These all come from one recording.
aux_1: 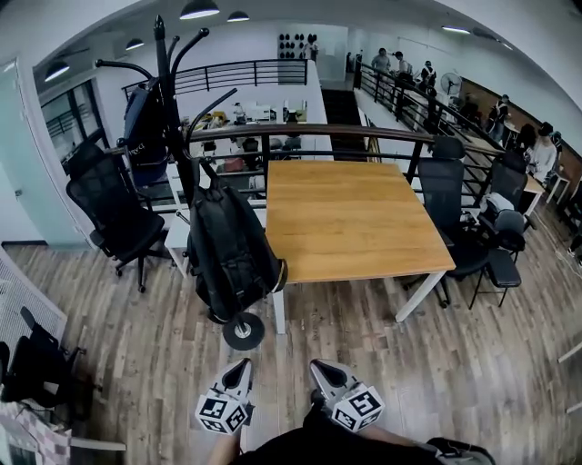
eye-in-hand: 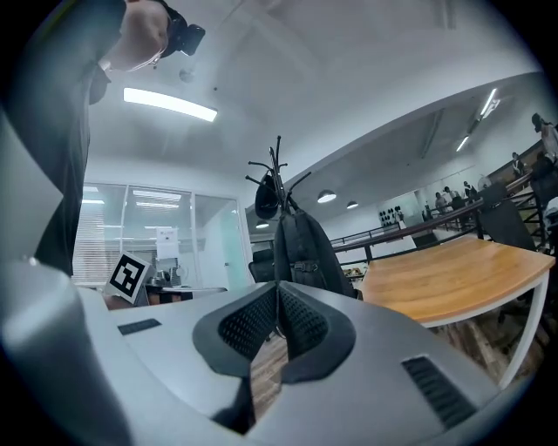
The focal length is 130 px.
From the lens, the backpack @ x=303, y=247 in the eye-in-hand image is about 0.47m away.
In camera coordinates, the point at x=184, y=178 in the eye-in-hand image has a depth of 1.94m.
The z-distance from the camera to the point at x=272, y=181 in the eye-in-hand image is 0.74m.
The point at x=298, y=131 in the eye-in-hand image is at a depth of 1.87m.
